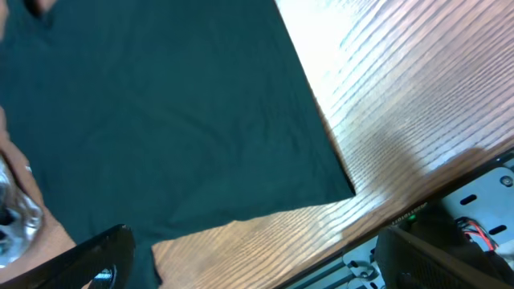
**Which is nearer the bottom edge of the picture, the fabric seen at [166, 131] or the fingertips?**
the fingertips

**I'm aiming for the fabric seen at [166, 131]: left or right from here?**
left

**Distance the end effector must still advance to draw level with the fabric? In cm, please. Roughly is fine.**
around 31 centimetres

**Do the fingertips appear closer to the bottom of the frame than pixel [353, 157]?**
yes

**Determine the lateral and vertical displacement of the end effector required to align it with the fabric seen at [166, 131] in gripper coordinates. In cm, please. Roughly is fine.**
left 14 centimetres, down 8 centimetres

